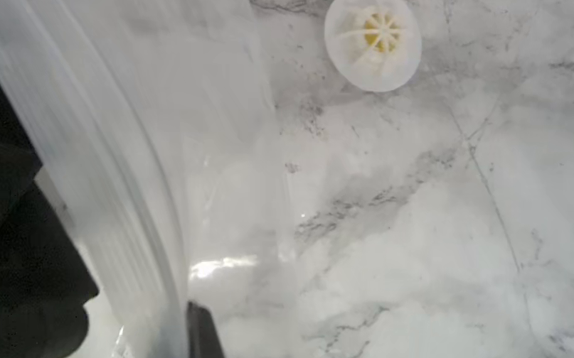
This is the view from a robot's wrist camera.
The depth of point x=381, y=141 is 26.8 centimetres.
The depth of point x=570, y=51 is 31.5 centimetres.
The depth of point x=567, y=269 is 30.1 centimetres.
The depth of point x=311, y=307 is 24.9 centimetres.
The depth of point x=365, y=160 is 26.4 centimetres.
